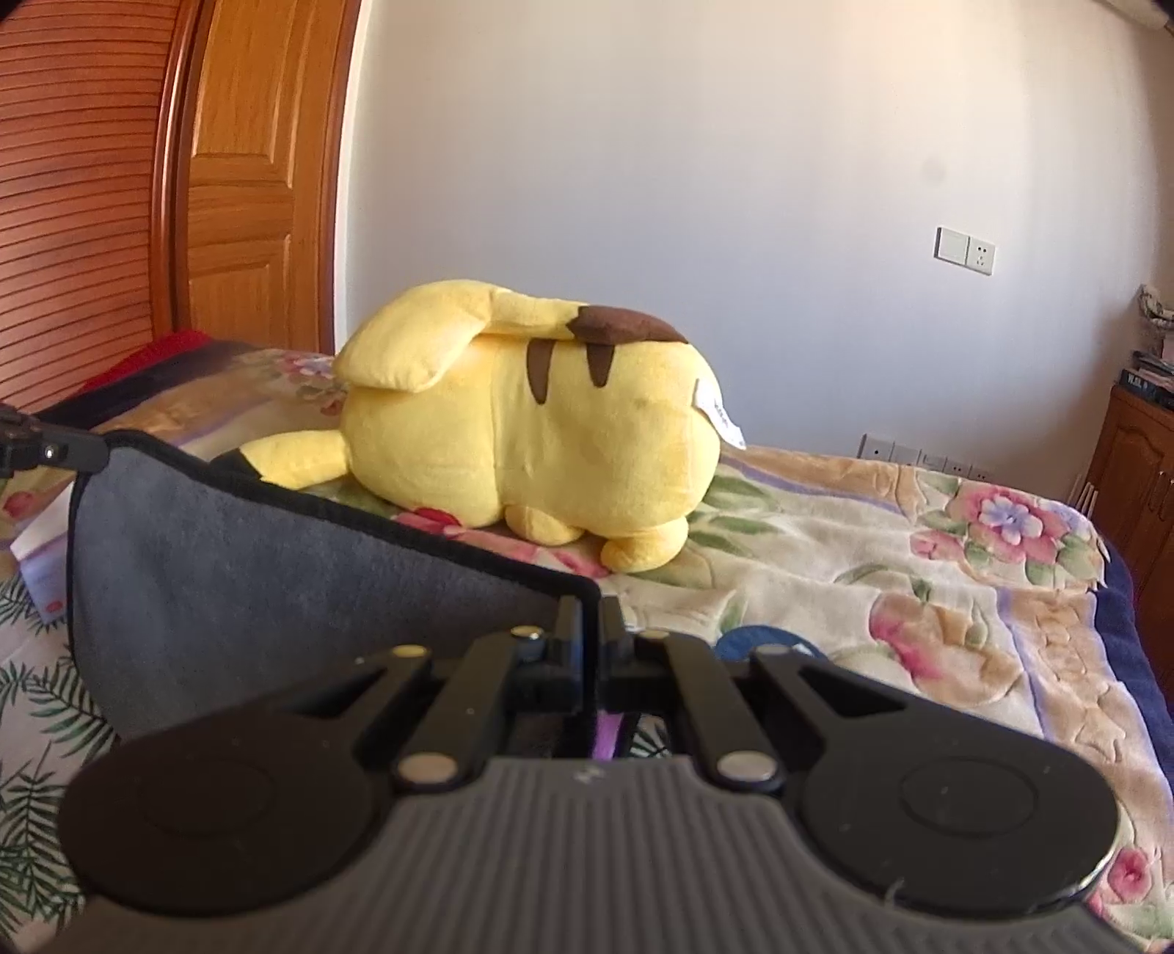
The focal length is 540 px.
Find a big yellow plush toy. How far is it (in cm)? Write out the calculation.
Pixel: (560, 419)
Opposite edges: (464, 524), (522, 294)
Size in pixels = √((522 - 464)² + (524 - 294)²) = 237 px
Actual size ≈ 21.5 cm
Depth = focal length · actual size / size in pixels = 540 · 21.5 / 237 = 49.0 cm
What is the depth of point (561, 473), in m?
0.46
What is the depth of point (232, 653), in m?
0.17
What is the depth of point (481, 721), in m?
0.07
